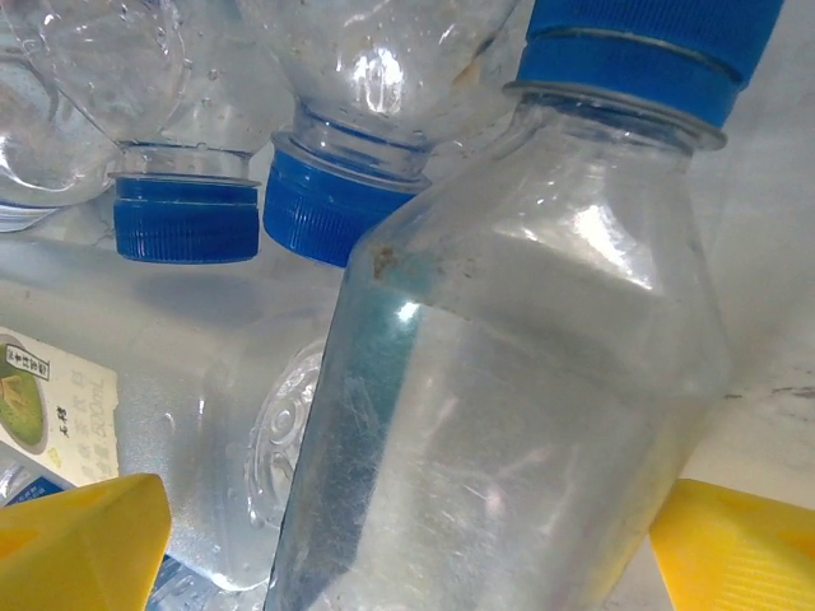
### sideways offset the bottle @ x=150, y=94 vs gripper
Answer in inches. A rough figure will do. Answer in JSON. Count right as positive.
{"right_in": -2}

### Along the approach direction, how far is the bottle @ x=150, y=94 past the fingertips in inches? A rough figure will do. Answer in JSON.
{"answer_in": 2}

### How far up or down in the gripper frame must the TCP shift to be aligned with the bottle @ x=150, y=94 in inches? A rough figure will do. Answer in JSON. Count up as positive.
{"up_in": 3}

